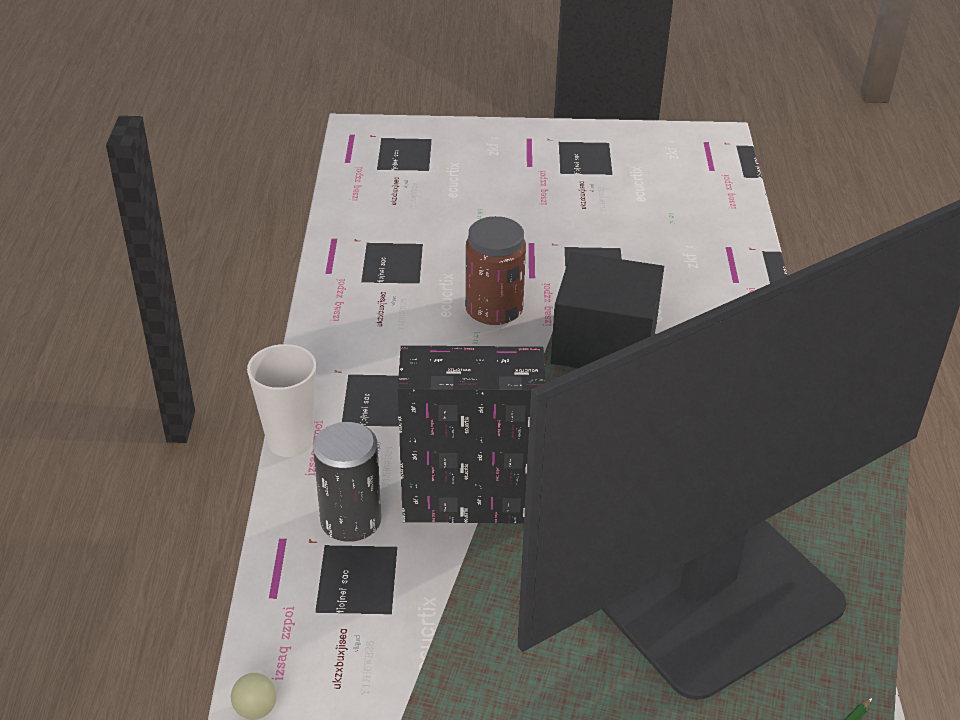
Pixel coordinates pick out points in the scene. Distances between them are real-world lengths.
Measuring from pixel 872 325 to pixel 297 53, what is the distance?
3168 mm

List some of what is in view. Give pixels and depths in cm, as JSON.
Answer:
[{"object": "monitor", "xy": [729, 456], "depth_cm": 117.0}, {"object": "cup", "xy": [285, 404], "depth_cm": 142.0}]

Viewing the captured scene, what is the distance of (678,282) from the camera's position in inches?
68.53

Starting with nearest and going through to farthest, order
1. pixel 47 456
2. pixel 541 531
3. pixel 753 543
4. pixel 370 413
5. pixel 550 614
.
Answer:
pixel 541 531 < pixel 550 614 < pixel 753 543 < pixel 370 413 < pixel 47 456

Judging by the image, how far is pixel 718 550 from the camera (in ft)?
4.222

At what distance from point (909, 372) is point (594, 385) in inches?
17.39

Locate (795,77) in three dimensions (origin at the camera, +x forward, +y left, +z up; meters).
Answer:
(3.996, -0.968, 0.867)

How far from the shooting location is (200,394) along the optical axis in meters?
2.884

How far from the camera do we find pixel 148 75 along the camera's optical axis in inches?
155.45

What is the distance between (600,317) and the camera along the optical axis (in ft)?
5.073

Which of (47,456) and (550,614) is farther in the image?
(47,456)

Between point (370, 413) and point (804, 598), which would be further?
point (370, 413)

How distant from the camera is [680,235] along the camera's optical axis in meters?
1.822

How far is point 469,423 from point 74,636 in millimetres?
1375

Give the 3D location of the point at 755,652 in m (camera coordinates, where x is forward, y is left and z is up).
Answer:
(1.279, -0.271, -0.287)

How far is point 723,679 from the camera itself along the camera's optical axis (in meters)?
1.255

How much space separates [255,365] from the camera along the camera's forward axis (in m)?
1.445

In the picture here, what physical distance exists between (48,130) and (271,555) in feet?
8.787
